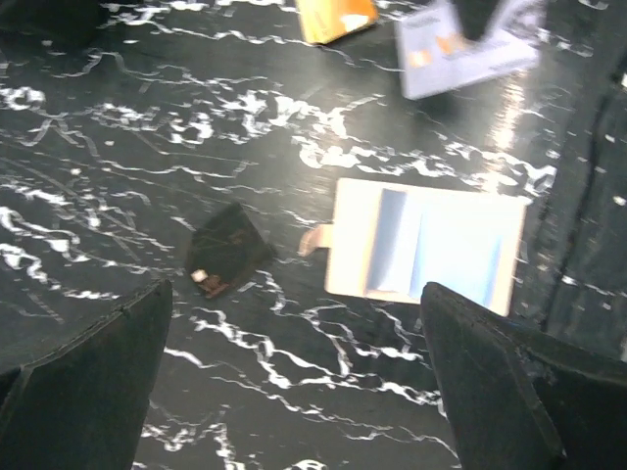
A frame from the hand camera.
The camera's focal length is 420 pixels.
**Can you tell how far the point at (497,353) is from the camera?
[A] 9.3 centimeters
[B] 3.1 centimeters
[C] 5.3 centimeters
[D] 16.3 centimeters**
A

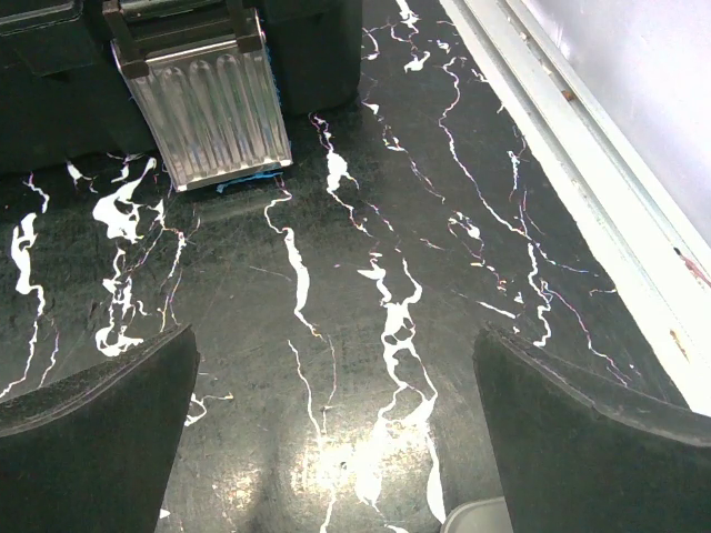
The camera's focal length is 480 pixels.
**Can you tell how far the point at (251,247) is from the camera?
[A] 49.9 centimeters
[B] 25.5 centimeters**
B

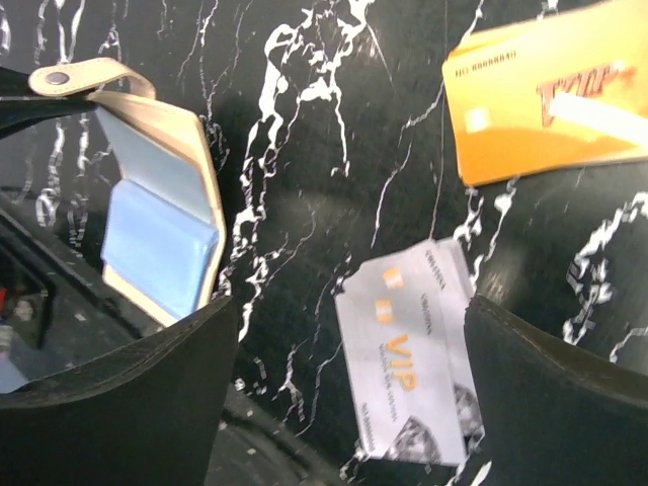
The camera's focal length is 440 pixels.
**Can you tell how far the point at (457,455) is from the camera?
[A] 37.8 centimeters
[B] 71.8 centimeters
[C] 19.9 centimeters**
C

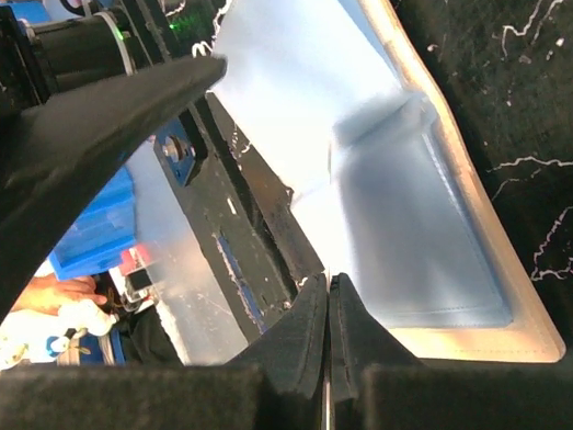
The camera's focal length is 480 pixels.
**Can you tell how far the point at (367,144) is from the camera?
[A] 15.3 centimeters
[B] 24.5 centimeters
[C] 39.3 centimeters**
A

